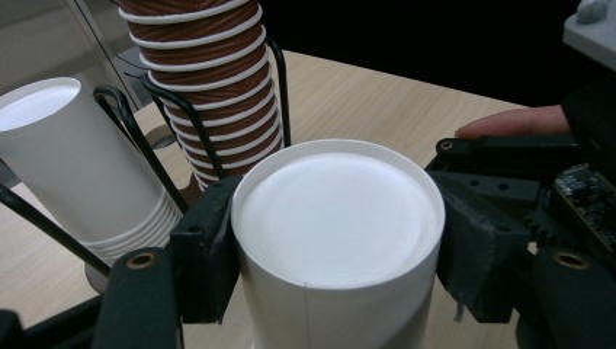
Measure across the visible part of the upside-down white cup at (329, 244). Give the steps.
True size: about 4.7 cm
Endpoints: (238, 244), (439, 244)
Size in the image = 439 - 238 = 201 px
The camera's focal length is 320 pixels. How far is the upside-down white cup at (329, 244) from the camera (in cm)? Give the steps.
Depth = focal length * true size / size in the image = 320 * 4.7 / 201 = 7.5 cm
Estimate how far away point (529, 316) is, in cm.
6.2
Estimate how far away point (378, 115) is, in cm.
36.8
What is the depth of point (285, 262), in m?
0.07
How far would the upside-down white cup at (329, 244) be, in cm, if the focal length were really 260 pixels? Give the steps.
Depth = focal length * true size / size in the image = 260 * 4.7 / 201 = 6.1 cm
